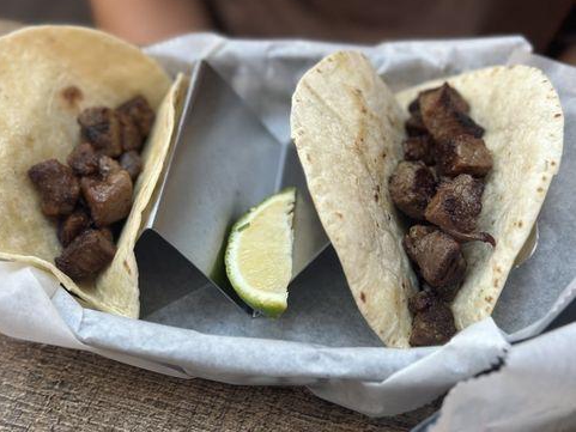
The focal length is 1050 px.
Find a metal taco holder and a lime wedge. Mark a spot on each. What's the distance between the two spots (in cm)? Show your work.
Metal taco holder: at (217, 195), depth ≈ 50.6 cm
Lime wedge: at (262, 254), depth ≈ 47.3 cm
Gap in the image plane ≈ 3.4 cm
Depth gap = 50.6 - 47.3 = 3.3 cm
Total distance = √(gap in the image plane² + depth gap²) = √(3.4² + 3.3²) = 4.7 cm
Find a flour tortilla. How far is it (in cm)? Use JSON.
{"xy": [373, 152], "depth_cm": 47.9}
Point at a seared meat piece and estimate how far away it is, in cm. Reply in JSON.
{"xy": [447, 114], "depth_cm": 49.2}
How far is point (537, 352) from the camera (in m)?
0.400
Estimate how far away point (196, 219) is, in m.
0.488
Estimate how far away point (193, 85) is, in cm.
52.1
